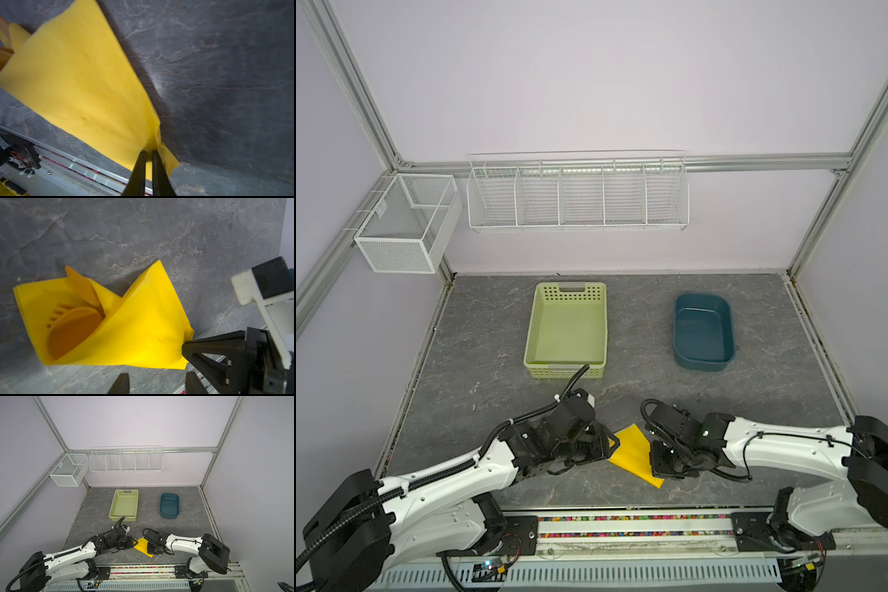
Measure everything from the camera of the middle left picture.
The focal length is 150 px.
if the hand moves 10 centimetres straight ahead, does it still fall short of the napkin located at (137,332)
Nope
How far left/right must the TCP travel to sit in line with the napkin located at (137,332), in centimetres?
1.5 centimetres left
